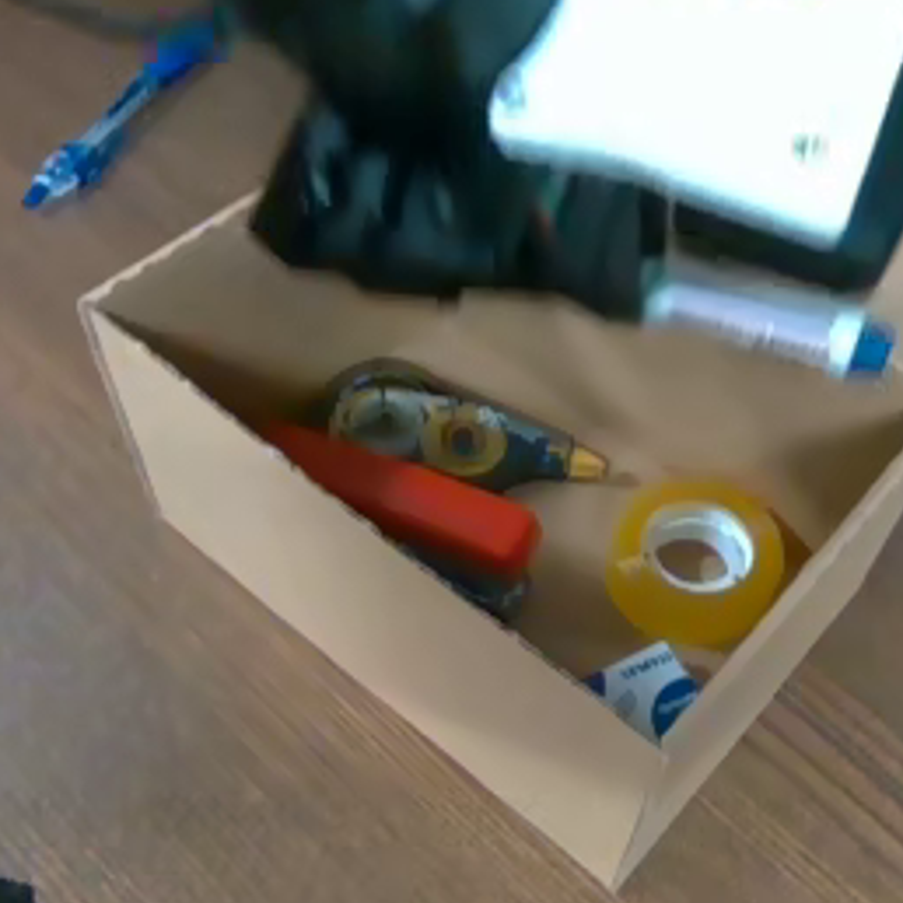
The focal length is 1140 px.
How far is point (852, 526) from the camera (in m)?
0.276
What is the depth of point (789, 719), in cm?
35.6
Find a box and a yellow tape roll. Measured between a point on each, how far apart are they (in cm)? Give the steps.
Box: pixel (229, 334), depth: about 34.2 cm
Yellow tape roll: pixel (687, 600), depth: about 35.8 cm
Offset in the image plane: about 16.1 cm
Depth offset = 35.8 - 34.2 = 1.6 cm
Distance = sqrt(offset in the image plane^2 + depth offset^2) = sqrt(16.1^2 + 1.6^2) = 16.2 cm
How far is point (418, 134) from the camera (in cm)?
21.7
